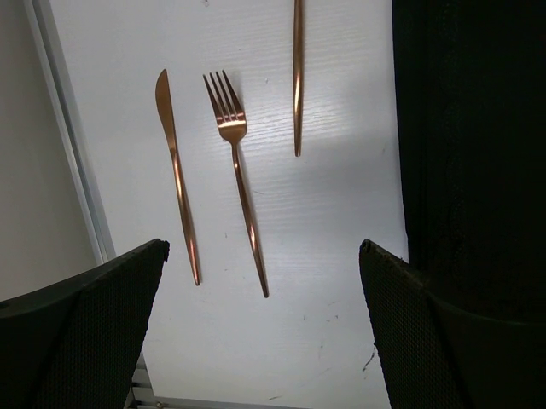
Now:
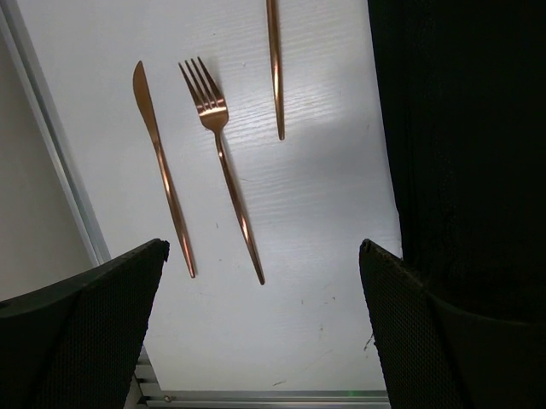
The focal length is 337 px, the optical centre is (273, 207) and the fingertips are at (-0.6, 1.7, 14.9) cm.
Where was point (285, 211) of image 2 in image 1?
[295, 226]
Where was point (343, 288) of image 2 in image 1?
[347, 307]
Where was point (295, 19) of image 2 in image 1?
[320, 41]
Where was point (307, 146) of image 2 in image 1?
[322, 164]
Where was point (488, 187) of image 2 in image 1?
[498, 219]
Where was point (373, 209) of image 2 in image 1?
[382, 230]
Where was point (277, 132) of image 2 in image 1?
[294, 148]
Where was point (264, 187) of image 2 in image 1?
[276, 201]
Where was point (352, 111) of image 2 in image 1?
[369, 133]
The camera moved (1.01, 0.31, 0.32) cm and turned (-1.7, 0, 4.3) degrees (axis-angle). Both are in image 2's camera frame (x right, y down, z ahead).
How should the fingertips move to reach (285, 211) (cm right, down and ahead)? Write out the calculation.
Same point in image 1: (295, 226)
Lens distortion: small
Corrected for the turn = (295, 226) rotated by (1.7, 0, -4.3) degrees = (296, 214)
Parallax in x = 296 - 285 = 11 px
Pixels from centre = 296 - 273 = 23 px
Depth = (focal length * move right - pixels from centre * move ahead) / parallax = (337 * 1.01 - 23 * 0.32) / 11 = (340.37 - 7.36) / 11 = 333.01 / 11 = 30.3 cm
Right of the camera = (x - centre x) * depth / focal length = (285 - 273) * 30.3 / 337 = 1.1 cm
Down from the camera = (y - centre y) * depth / focal length = (211 - 207) * 30.3 / 337 = 0.4 cm
From the fingertips = (right, down, depth) - fingertips = (1.1, 0.4, 30.3) - (-0.6, 1.7, 14.9) = (1.7, -1.3, 15.4) cm
Would closing now pinch that exact spot? no
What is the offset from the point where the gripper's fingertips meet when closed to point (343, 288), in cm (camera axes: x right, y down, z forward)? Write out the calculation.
Same point in image 1: (347, 307)
Lens distortion: small
Corrected for the turn = (347, 307) rotated by (1.7, 0, -4.3) degrees = (353, 290)
Parallax in x = 353 - 343 = 10 px
Pixels from centre = 353 - 273 = 80 px
Depth = (focal length * move right - pixels from centre * move ahead) / parallax = (337 * 1.01 - 80 * 0.32) / 10 = (340.37 - 25.6) / 10 = 314.77 / 10 = 31.5 cm
Right of the camera = (x - centre x) * depth / focal length = (343 - 273) * 31.5 / 337 = 6.5 cm
Down from the camera = (y - centre y) * depth / focal length = (288 - 207) * 31.5 / 337 = 7.6 cm
From the fingertips = (right, down, depth) - fingertips = (6.5, 7.6, 31.5) - (-0.6, 1.7, 14.9) = (7.1, 5.9, 16.6) cm
Would closing now pinch that exact spot? no
